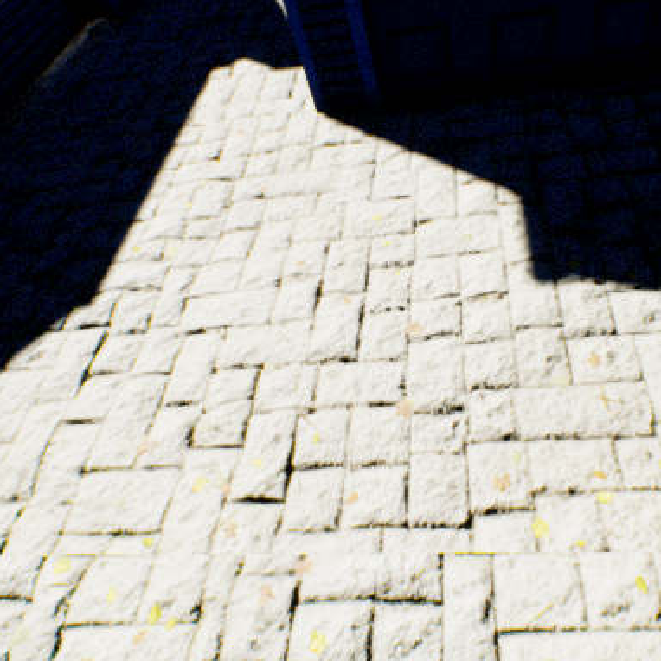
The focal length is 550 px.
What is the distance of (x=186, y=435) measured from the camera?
423 centimetres

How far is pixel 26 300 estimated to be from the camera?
5646mm

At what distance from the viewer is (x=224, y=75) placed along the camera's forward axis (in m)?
7.67

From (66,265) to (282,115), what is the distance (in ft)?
9.62

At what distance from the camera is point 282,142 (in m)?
6.28

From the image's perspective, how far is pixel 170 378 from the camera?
4.59 metres

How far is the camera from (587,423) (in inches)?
135

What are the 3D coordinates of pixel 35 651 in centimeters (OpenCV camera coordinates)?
(-166, 183, 360)

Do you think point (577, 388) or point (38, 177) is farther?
point (38, 177)

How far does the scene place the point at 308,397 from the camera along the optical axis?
414cm

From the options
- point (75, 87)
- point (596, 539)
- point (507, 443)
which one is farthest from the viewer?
point (75, 87)

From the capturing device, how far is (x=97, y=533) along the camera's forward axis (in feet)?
13.0

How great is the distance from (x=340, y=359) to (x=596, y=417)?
1860 millimetres

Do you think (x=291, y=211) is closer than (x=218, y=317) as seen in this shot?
No

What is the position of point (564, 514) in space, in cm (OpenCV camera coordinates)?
(138, 107, 317)

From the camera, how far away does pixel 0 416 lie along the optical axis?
4.81 meters

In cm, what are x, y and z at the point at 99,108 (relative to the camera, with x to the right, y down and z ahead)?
(-312, -310, 789)

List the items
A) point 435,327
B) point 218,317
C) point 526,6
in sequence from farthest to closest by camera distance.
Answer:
1. point 526,6
2. point 218,317
3. point 435,327

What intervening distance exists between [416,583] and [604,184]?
367 centimetres

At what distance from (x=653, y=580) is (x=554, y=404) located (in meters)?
1.13

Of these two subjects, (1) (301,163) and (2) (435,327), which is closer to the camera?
(2) (435,327)

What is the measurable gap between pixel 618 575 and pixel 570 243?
2.53 metres

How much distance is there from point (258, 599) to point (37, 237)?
4.67 metres
